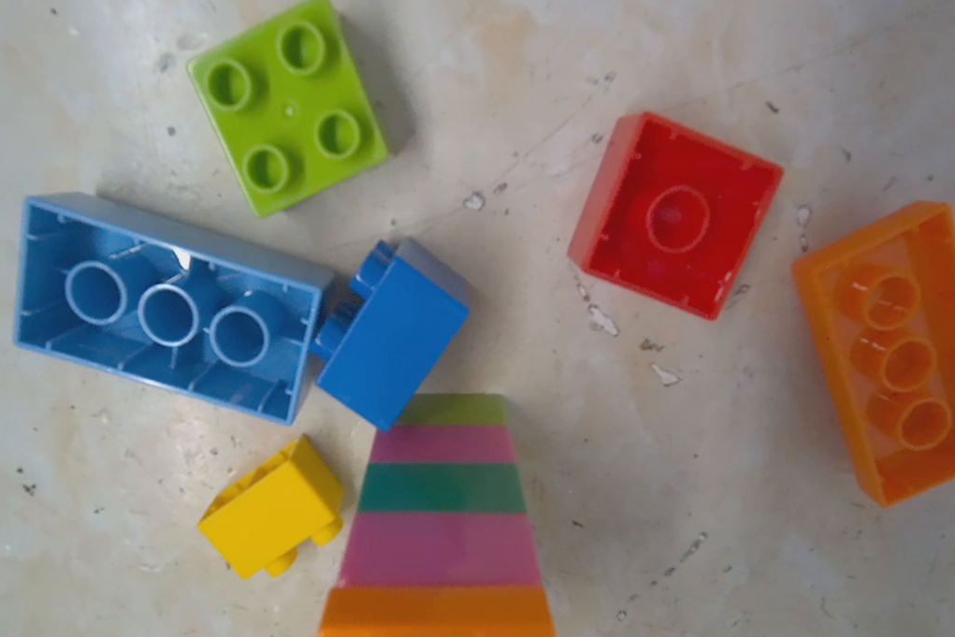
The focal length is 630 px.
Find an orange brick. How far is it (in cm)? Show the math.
Location: (882, 287)
Opposite edges: (868, 227), (947, 481)
Size in pixels = √((947 - 868)² + (481 - 227)²) = 266 px
True size ≈ 6.6 cm
Depth = focal length · true size / size in pixels = 630 · 6.6 / 266 = 15.6 cm
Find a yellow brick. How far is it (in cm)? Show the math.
Location: (278, 510)
Opposite edges: (221, 555), (334, 476)
Size in pixels = √((334 - 221)² + (555 - 476)²) = 138 px
True size ≈ 3.5 cm
Depth = focal length · true size / size in pixels = 630 · 3.5 / 138 = 16.0 cm
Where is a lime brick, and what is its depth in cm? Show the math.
Location: (278, 80)
Opposite edges: (219, 140), (358, 74)
Size in pixels = √((358 - 219)² + (140 - 74)²) = 154 px
True size ≈ 3.2 cm
Depth = focal length · true size / size in pixels = 630 · 3.2 / 154 = 13.1 cm
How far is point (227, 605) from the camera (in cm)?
18.7
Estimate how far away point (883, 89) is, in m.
0.14
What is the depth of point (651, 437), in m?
0.17
